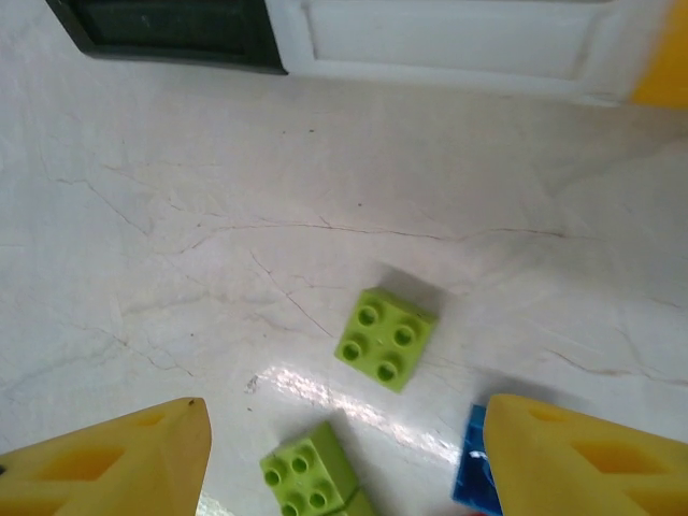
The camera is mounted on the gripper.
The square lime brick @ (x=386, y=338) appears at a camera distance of 16.7cm.
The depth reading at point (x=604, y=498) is 5.4cm.
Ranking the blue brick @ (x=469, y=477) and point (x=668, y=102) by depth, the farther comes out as the blue brick @ (x=469, y=477).
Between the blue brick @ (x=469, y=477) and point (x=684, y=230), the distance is 11.7cm.
